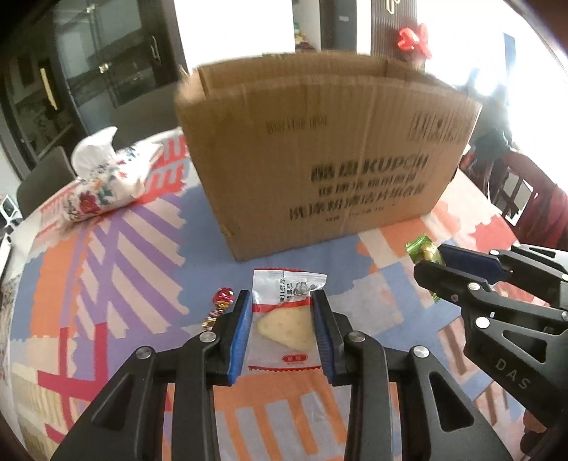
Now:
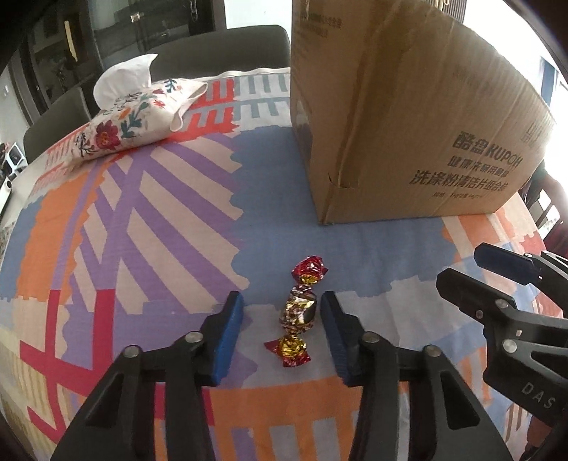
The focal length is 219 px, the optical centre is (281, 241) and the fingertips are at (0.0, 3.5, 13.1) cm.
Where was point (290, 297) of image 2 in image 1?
[209, 319]
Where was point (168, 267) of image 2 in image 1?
[139, 304]
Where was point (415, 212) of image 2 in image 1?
[320, 236]
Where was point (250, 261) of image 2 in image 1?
[189, 295]
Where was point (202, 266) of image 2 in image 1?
[160, 301]
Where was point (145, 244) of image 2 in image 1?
[123, 289]
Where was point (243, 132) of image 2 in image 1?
[188, 190]
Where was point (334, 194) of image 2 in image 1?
[230, 240]
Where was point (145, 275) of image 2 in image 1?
[125, 311]
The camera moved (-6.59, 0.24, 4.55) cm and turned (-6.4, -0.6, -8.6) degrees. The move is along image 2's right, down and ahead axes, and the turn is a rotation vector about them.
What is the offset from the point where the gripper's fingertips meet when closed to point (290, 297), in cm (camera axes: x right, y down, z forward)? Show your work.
Same point in image 1: (209, 319)
Lens distortion: too large to triangulate
Estimated depth: about 11.1 cm
Right of the camera: about 0.5 cm
Down from the camera: about 3.0 cm
From the fingertips = (right, down, depth) - fingertips = (0.5, 3.0, 11.1) - (0.0, 3.5, 13.1) = (0.5, -0.5, -2.0) cm
Would the fingertips close on that exact spot? maybe
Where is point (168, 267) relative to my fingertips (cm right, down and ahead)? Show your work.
Same point in image 1: (139, 304)
Lens distortion: too large to triangulate
Estimated depth: about 13.7 cm
Right of the camera: about -7.9 cm
Down from the camera: about 1.8 cm
From the fingertips = (right, down, depth) - fingertips = (-7.9, 1.8, 13.7) - (0.0, 3.5, 13.1) = (-7.9, -1.7, 0.6) cm
Would the fingertips close on that exact spot? no
